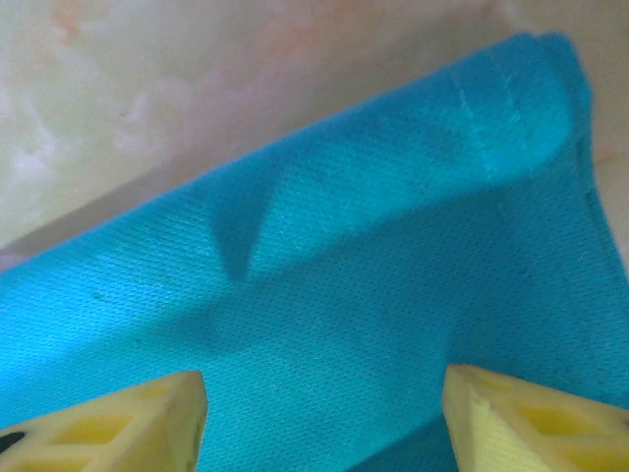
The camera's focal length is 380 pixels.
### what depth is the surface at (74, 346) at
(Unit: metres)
0.108 metres

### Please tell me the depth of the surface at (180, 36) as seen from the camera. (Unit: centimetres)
9.7 centimetres

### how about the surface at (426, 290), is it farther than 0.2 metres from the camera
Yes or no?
No

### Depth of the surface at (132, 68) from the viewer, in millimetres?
100 millimetres

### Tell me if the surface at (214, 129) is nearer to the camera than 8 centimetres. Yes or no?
No

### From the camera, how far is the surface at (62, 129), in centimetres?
10.5 centimetres

